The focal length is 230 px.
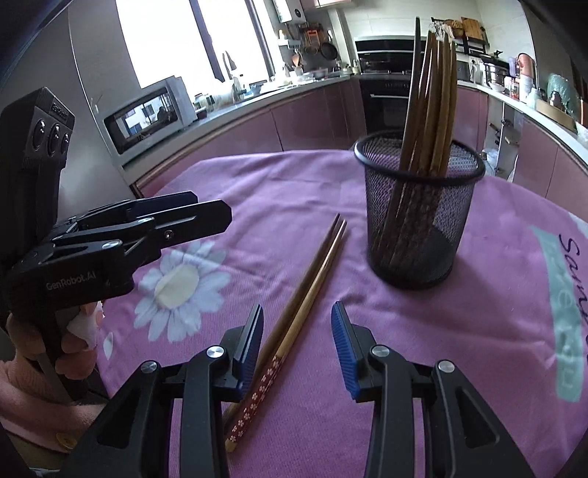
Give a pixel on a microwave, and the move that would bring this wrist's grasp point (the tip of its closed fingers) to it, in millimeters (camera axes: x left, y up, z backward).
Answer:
[146,114], offset (542, 546, -437)

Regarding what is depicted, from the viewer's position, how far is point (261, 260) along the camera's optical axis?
0.215m

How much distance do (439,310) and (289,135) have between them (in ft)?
3.818

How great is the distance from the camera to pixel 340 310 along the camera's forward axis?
0.112m

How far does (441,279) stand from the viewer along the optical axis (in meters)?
0.148

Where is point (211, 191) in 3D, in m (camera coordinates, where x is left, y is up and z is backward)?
(0.143, 0.107, -0.357)

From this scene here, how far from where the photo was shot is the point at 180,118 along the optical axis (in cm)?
67.4

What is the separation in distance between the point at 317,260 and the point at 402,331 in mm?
94

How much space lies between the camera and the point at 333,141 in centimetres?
157.4

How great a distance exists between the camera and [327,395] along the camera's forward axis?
0.119 metres

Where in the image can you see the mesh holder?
(419, 209)

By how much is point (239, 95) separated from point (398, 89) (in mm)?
1370

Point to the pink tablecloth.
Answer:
[459,331]

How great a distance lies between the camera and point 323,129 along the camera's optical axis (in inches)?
54.81

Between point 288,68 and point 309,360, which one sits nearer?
point 309,360

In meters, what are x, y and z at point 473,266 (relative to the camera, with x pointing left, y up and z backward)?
(-0.152, -0.010, -0.149)

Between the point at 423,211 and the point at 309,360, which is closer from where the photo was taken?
the point at 423,211

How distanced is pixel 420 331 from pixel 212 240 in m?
0.234

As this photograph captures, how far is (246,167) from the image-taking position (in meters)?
0.378

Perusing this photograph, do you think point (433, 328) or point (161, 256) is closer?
point (433, 328)
